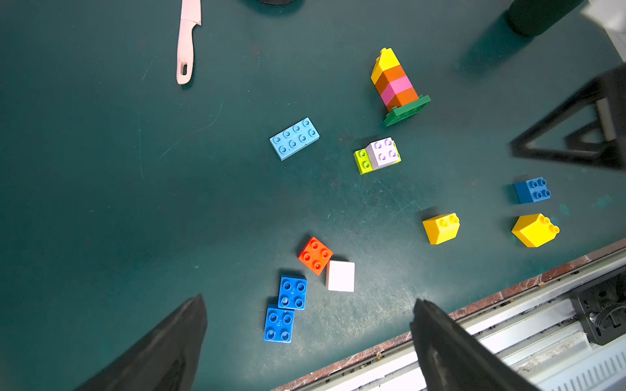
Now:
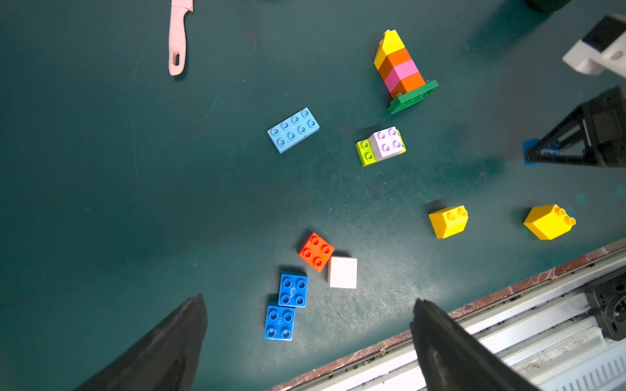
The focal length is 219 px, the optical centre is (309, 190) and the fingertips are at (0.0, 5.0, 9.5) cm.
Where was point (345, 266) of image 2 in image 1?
[343, 269]
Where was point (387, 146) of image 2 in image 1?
[383, 155]
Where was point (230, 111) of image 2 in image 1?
[234, 119]
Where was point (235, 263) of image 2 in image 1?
[236, 265]
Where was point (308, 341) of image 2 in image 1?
[306, 344]
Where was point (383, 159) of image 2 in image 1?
[380, 167]
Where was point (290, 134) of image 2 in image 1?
[292, 142]
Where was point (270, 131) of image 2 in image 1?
[272, 139]
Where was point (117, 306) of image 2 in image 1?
[117, 307]
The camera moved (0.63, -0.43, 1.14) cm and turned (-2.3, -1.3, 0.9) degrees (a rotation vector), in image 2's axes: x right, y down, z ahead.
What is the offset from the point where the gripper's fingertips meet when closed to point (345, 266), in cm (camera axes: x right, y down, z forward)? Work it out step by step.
Same point in image 1: (343, 269)
Lens distortion: small
With the camera's turn undone = (343, 269) rotated by (2.3, 1.3, -0.9) degrees = (349, 259)
Disparity in y = 259 − 266 = -7 px, too small to triangulate
Depth ≈ 25.6 cm
Right of the camera ≈ 4.2 cm
Down from the camera ≈ 8.3 cm
Offset = (right, down, depth) − fingertips = (4.2, 8.3, 25.6) − (0.0, 5.0, 9.5) = (4.2, 3.3, 16.1) cm
Would the fingertips close on that exact spot? no
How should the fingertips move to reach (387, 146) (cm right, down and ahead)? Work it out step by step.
Same point in image 1: (383, 155)
Lens distortion: small
With the camera's turn undone = (383, 155) rotated by (2.3, 1.3, -0.9) degrees = (389, 144)
Disparity in x = 389 − 387 = 2 px, too small to triangulate
Depth ≈ 27.5 cm
Right of the camera ≈ 9.7 cm
Down from the camera ≈ -5.2 cm
Offset = (right, down, depth) − fingertips = (9.7, -5.2, 27.5) − (0.0, 5.0, 9.5) = (9.7, -10.2, 18.0) cm
Would the fingertips close on that exact spot? no
